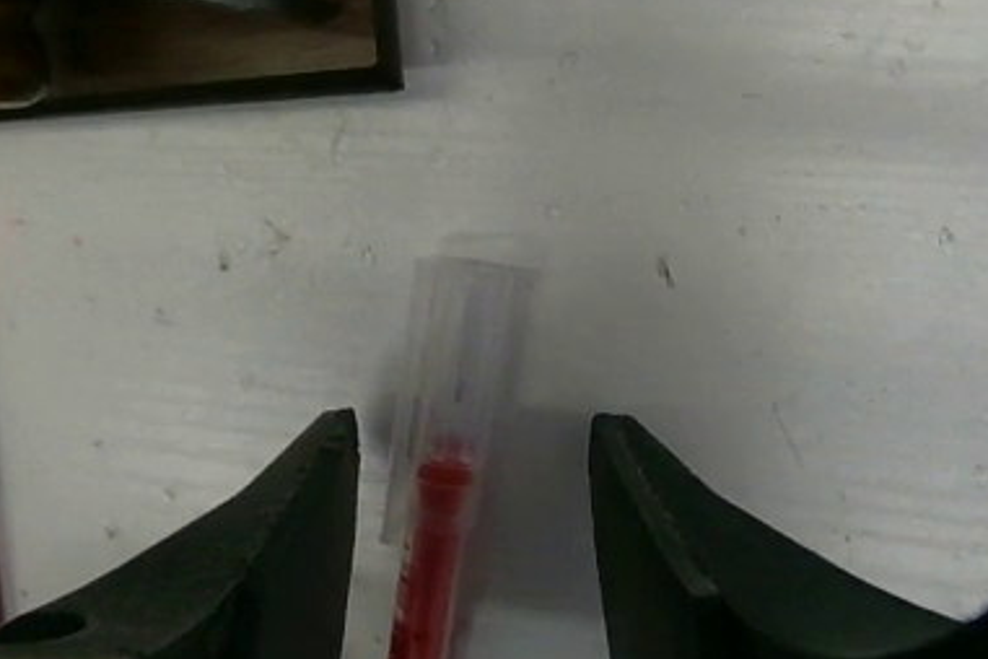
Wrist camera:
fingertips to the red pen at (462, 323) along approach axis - 17 millimeters.
